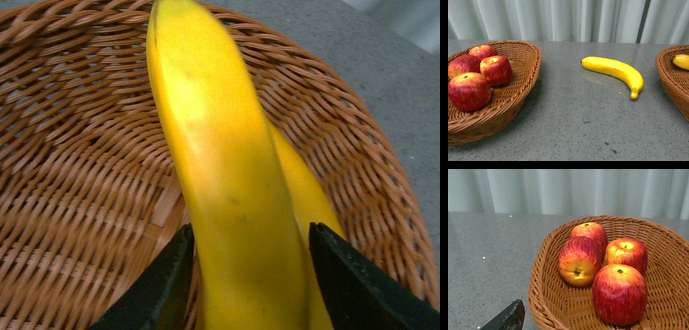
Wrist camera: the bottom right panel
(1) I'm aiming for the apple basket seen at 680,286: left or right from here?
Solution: Right for the apple basket seen at 680,286.
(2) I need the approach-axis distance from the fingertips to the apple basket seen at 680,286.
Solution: About 17.7 centimetres along the axis.
